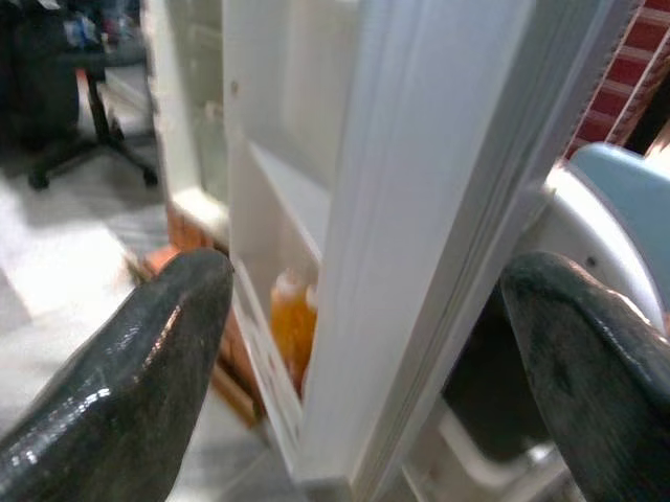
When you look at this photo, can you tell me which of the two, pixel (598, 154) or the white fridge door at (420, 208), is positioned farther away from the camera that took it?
Pixel (598, 154) is farther.
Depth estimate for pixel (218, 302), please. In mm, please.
Depth: 86mm.
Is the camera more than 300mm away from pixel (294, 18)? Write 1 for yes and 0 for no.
1
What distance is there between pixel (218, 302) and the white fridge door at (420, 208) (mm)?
They're about 207mm apart.
